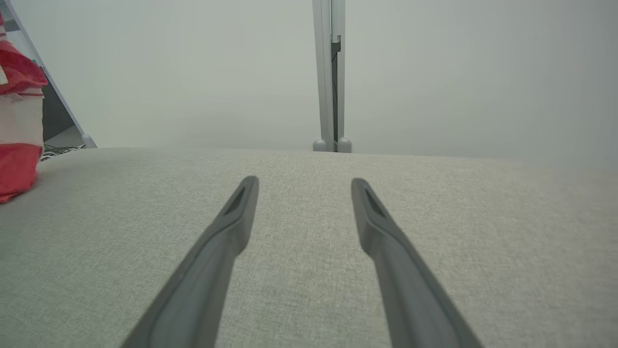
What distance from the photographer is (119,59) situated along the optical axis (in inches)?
26.83

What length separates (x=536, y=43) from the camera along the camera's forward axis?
0.443m

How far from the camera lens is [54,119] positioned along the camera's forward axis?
1665mm

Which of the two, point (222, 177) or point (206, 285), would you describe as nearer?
point (206, 285)

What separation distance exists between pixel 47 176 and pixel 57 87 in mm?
685

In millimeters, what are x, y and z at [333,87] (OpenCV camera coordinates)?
(67, -212, 591)

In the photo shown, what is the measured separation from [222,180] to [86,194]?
199mm

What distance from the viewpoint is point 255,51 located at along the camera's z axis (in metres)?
0.575

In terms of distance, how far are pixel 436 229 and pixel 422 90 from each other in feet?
1.415

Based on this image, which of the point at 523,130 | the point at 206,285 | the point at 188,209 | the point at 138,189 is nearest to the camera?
the point at 206,285

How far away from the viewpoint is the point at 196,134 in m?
0.768

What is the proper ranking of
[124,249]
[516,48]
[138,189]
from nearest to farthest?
[124,249], [138,189], [516,48]

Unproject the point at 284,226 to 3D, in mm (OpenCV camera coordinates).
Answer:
(-22, 55, 236)

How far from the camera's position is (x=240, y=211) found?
8.2cm

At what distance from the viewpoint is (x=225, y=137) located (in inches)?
29.30

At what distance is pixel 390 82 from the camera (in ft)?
1.817

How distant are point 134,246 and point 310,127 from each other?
0.502m

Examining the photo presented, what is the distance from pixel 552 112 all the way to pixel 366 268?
24.54 inches

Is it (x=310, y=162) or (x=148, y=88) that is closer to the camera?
(x=310, y=162)

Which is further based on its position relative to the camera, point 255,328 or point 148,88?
point 148,88

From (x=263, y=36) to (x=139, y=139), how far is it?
62.4 cm

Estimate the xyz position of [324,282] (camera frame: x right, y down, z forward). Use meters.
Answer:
(0.014, 0.087, 0.185)

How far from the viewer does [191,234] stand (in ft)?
0.777
